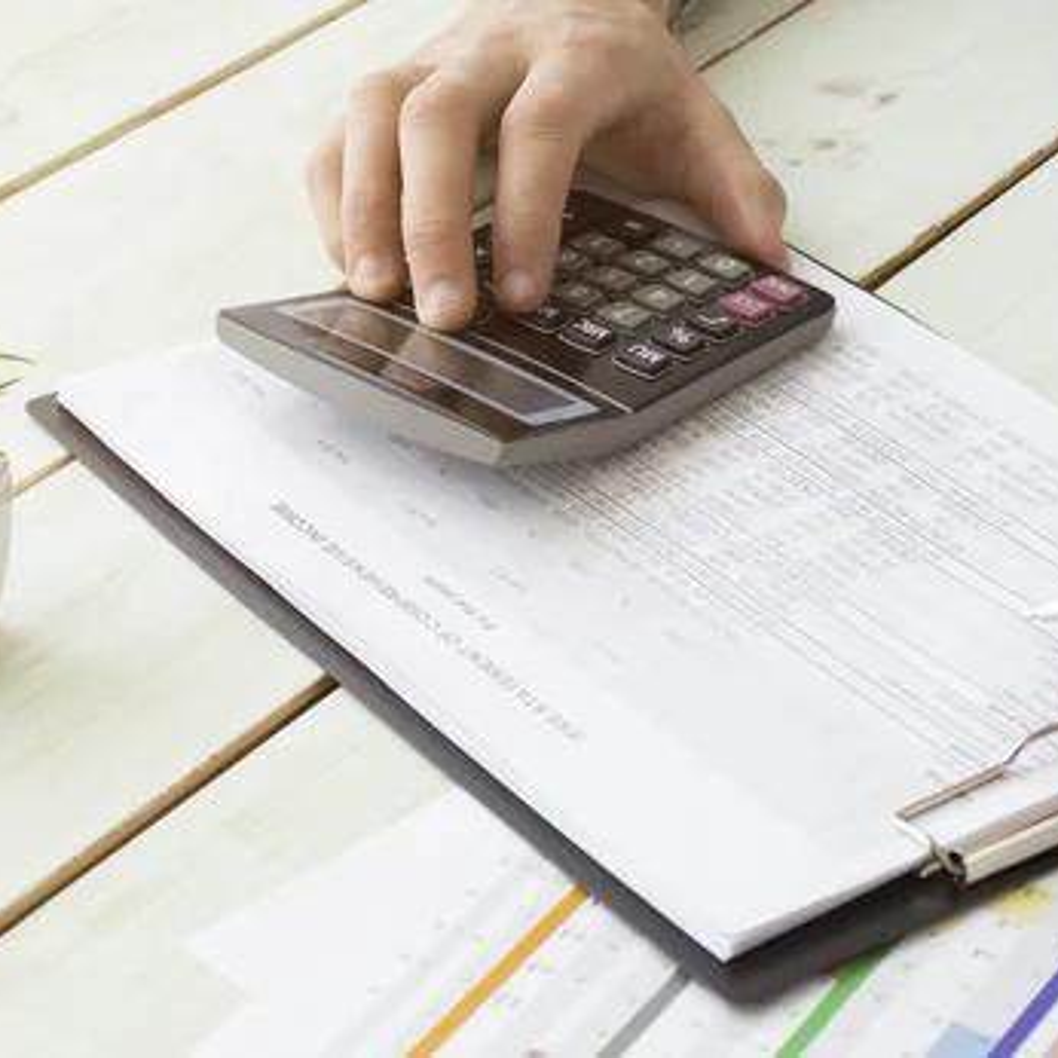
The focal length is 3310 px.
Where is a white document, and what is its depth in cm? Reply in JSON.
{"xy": [695, 597], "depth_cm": 86.3}
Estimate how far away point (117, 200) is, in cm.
106.1
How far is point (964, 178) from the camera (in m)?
1.078
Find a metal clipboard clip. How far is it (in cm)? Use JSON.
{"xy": [1053, 814], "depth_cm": 80.0}
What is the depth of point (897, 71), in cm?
114.3
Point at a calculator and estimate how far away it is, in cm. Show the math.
Pixel: (554, 356)
Edge pixels: (236, 350), (830, 307)
Size in the image = sqrt((830 - 236)^2 + (350 - 307)^2) = 596 px
Physical size: about 16.7 cm
Depth = focal length * physical size / size in the image = 3310 * 16.7 / 596 = 92.7 cm
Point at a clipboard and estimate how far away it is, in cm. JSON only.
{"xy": [634, 909], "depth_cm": 78.2}
